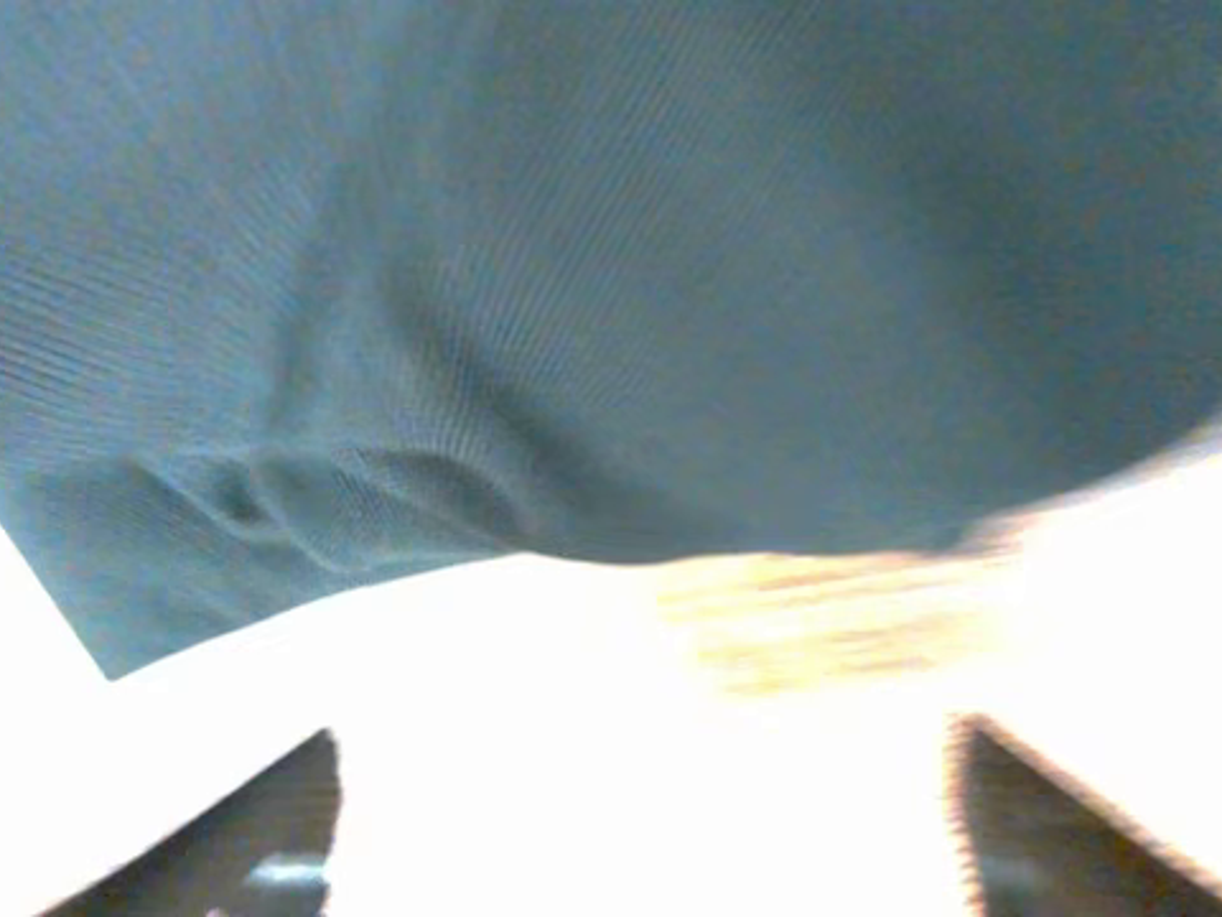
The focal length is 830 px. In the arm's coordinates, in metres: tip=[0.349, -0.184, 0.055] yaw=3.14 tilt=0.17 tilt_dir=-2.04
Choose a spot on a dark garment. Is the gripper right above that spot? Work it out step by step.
Dark garment: at (174, 271)
Going straight down, the gripper lands at: (627, 538)
Gap right in the image ≈ -0.070 m
Gap up in the image ≈ 0.051 m
Image right, in the arm's axes = (cos(yaw), sin(yaw)) = (cos(3.14), sin(3.14)) = (-1.000, 0.002)
Image up, in the arm's axes = (-sin(yaw), cos(yaw)) = (-0.002, -1.000)
Move = gap right × image right + gap up × image up = -0.070 × (-1.000, 0.002) + 0.051 × (-0.002, -1.000) = (0.070, -0.051) m
New position = tip + move = (0.349, -0.184) + (0.070, -0.051) = (0.419, -0.235) m
Distance to move = √(0.070² + (-0.051)²) = 0.087 m
Lined up (within 0.02 m)? 0.087 ≥ 0.02, so no
